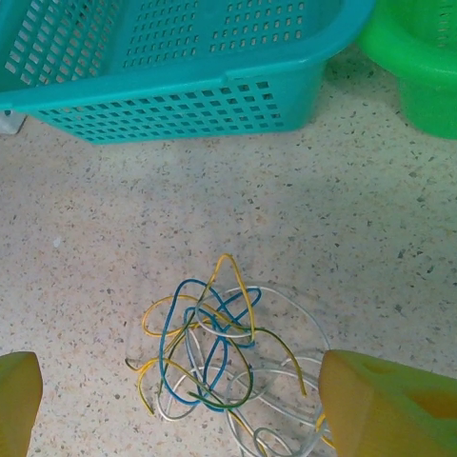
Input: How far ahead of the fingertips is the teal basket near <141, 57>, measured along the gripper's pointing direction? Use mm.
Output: Ignoring sideways offset, the teal basket near <141, 57> is ahead of the fingertips along the gripper's axis by 323 millimetres.
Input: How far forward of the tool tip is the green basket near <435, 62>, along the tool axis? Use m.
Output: Projected onto the approach axis, the distance from the fingertips to the green basket near <435, 62> comes to 0.092 metres.
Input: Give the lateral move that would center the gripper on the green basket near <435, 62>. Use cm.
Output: Laterally, the green basket near <435, 62> lies away from the gripper tips by 10.1 centimetres right.
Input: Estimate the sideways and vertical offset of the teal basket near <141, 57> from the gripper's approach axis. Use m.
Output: In gripper coordinates, pointing the fingers straight at the teal basket near <141, 57> calls for a shift of 0.034 metres left and 0.065 metres up.
